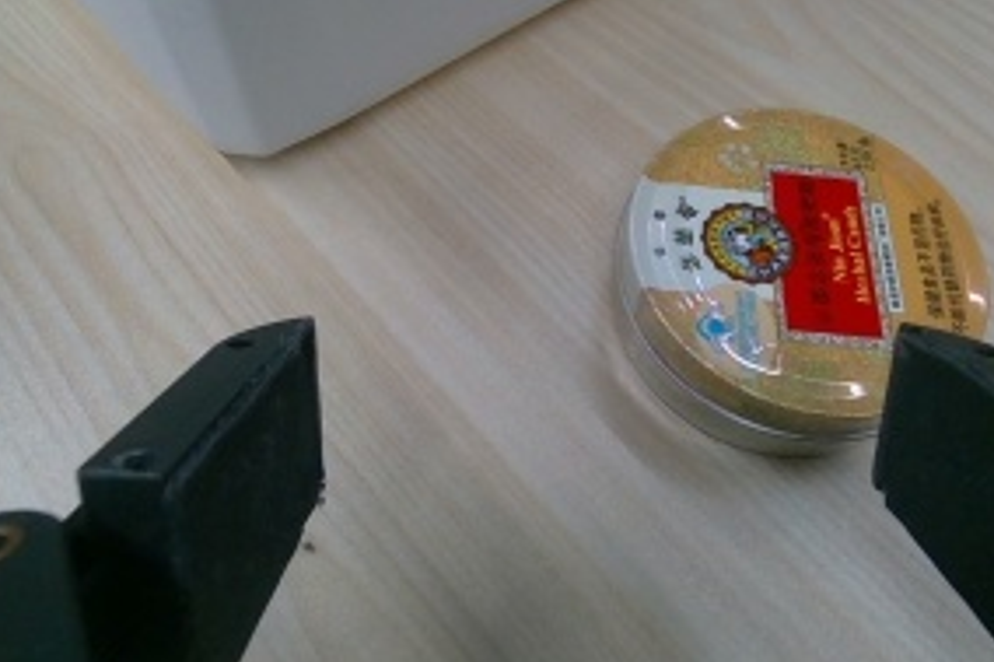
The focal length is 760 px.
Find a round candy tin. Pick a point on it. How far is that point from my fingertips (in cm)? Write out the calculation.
Where the fingertips would meet: pixel (584, 348), depth ≈ 11.2 cm
Round candy tin: pixel (799, 243), depth ≈ 14.6 cm
Forward = object depth - fingertip depth = 14.6 - 11.2 = 3.4 cm
Right of the fingertips ≈ 4.4 cm
Down from the fingertips ≈ -1.8 cm
Distance = √(forward² + right² + down²) = √(3.4² + 4.4² + (-1.8)²) = 5.8 cm
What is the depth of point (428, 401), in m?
0.151
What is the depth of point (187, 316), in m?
0.155
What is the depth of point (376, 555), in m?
0.136
